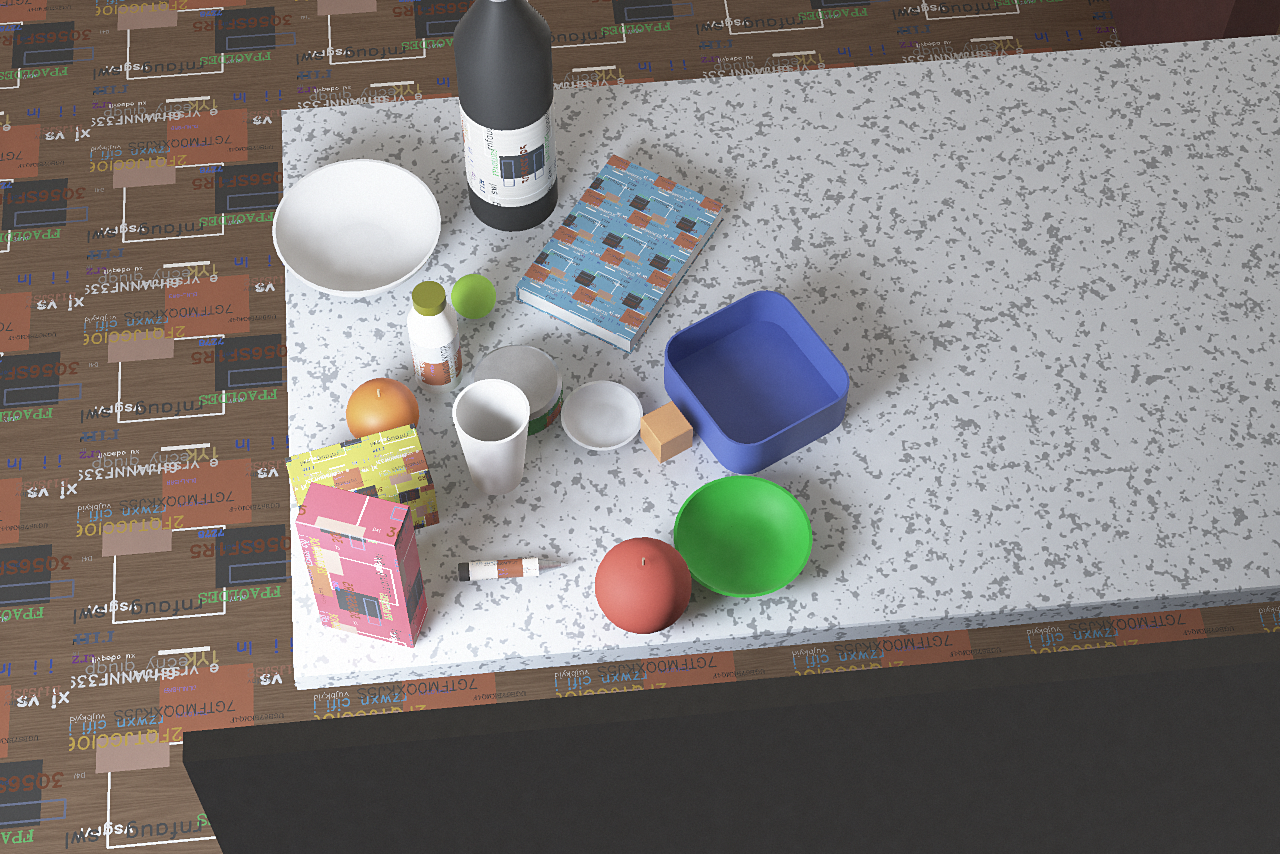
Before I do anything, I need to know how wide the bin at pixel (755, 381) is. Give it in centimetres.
Just about 15 cm.
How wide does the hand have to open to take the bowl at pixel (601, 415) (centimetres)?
Around 7 cm, I'd say.
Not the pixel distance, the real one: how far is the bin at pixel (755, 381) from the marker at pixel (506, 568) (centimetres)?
Looks like 31 cm.
